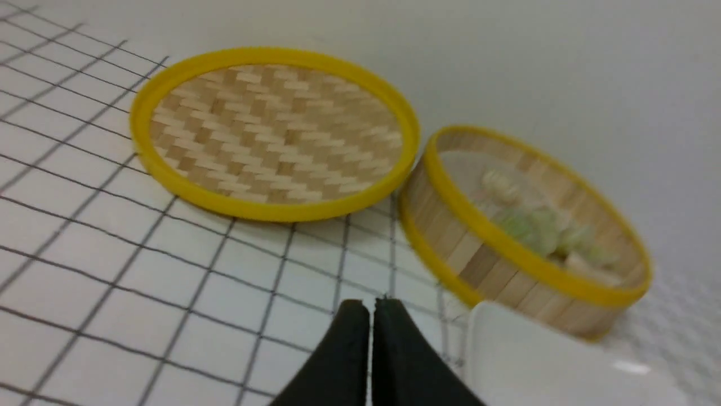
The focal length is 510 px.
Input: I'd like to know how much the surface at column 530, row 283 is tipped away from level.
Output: 88°
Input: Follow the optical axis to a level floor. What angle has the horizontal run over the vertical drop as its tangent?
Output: 62°
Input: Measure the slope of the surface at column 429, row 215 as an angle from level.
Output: 88°
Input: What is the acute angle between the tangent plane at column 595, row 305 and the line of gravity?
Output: 3°
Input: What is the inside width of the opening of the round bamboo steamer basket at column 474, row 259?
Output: 10 inches
